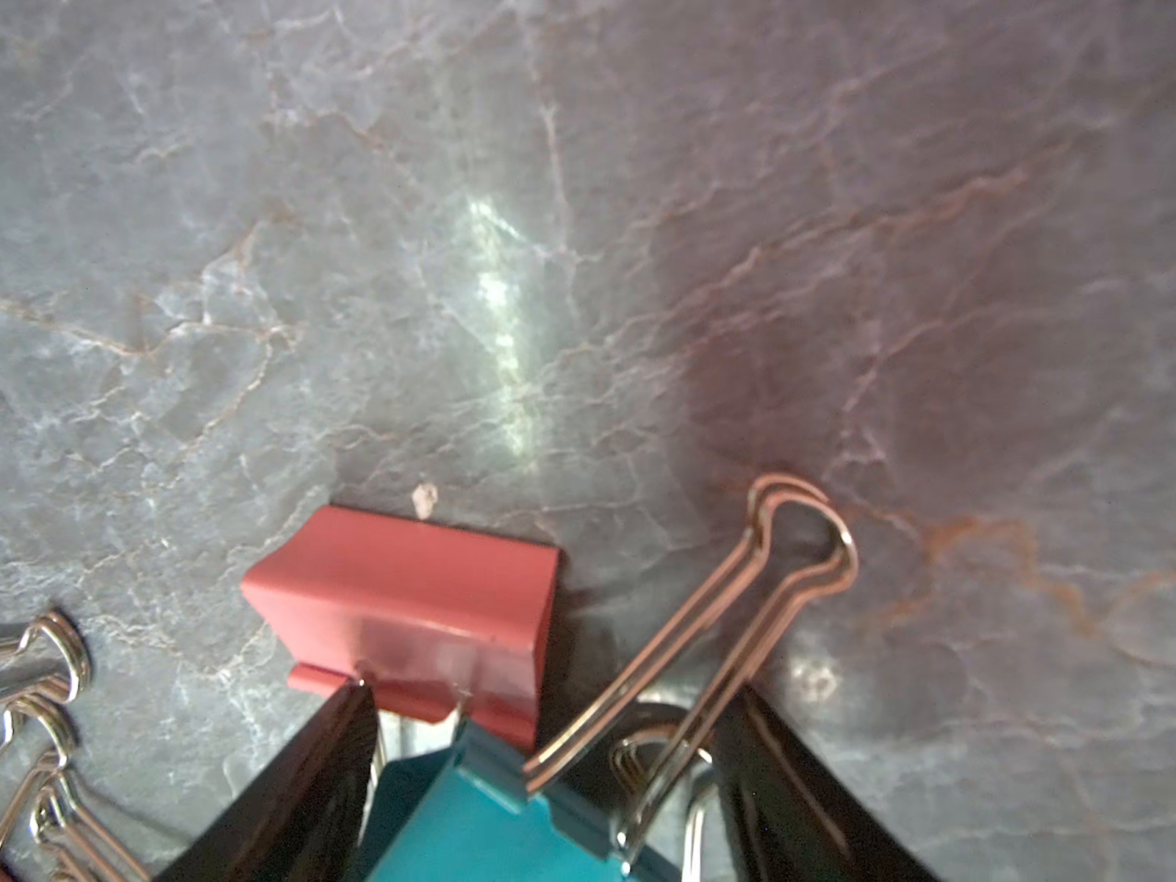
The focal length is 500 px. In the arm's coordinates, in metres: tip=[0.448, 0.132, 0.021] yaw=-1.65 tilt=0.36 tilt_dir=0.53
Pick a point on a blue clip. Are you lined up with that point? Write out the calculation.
Blue clip: at (478, 828)
Going straight down, the gripper lands at: (538, 717)
Gap right in the picture ~ -0.007 m
Gap up in the picture ~ -0.007 m
Picture right, in the arm's axes = (cos(yaw), sin(yaw)) = (cos(-1.65), sin(-1.65)) = (-0.079, -0.997)
Picture up, in the arm's axes = (-sin(yaw), cos(yaw)) = (0.997, -0.079)
Move = gap right * picture right + gap up * picture up = -0.007 * (-0.079, -0.997) + (-0.007) * (0.997, -0.079) = (-0.006, 0.008) m
Goal = tip + move = (0.448, 0.132) + (-0.006, 0.008) = (0.442, 0.140) m
Distance to move = sqrt((-0.006)**2 + 0.008**2) = 0.010 m
Lined up (within 0.02 m)? 0.010 < 0.02, so yes
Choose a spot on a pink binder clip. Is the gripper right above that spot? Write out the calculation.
Pink binder clip: at (409, 604)
Going straight down, the gripper lands at: (538, 717)
Gap right in the picture ~ -0.019 m
Gap up in the picture ~ 0.027 m
Picture right, in the arm's axes = (cos(yaw), sin(yaw)) = (cos(-1.65), sin(-1.65)) = (-0.079, -0.997)
Picture up, in the arm's axes = (-sin(yaw), cos(yaw)) = (0.997, -0.079)
Move = gap right * picture right + gap up * picture up = -0.019 * (-0.079, -0.997) + 0.027 * (0.997, -0.079) = (0.028, 0.017) m
Goal = tip + move = (0.448, 0.132) + (0.028, 0.017) = (0.476, 0.149) m
Distance to move = sqrt(0.028**2 + 0.017**2) = 0.033 m
Lined up (within 0.02 m)? 0.033 >= 0.02, so no
